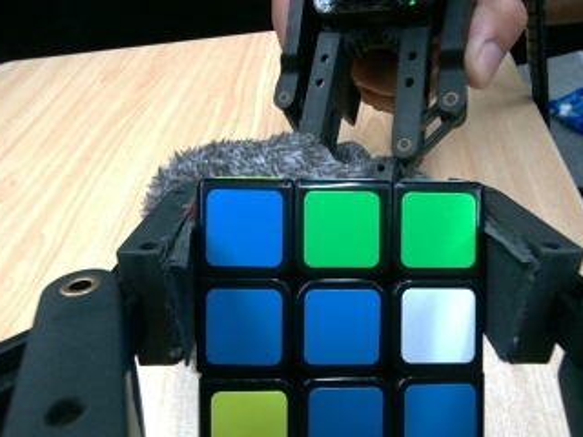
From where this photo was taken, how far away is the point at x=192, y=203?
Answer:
It's 9.1 cm away.
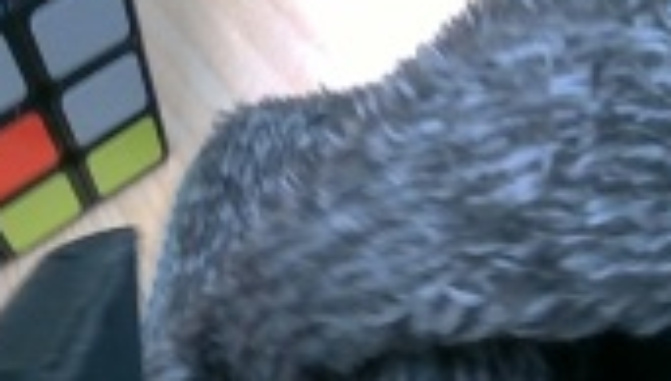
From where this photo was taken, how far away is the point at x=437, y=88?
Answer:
It's 8.5 cm away.
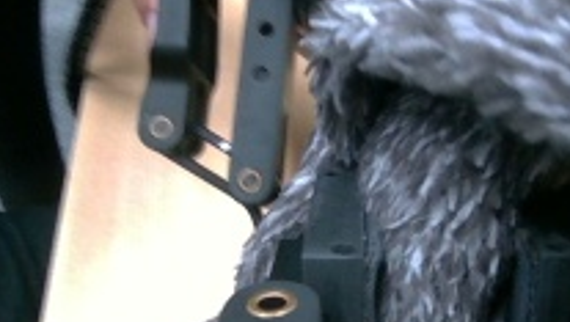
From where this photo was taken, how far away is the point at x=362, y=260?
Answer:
It's 7.1 cm away.
